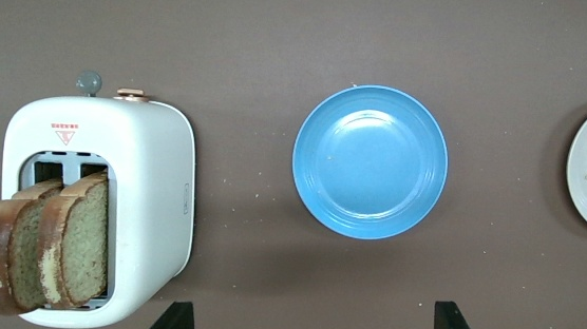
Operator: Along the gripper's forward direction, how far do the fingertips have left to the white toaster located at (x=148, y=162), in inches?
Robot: about 9.3 in
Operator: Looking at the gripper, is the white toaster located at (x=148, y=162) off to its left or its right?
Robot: left
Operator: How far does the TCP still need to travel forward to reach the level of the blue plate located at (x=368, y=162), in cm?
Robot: about 38.2 cm
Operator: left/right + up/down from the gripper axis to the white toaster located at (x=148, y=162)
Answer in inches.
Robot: left 7.0 in, up 1.4 in
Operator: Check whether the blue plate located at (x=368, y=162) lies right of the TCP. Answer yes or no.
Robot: yes
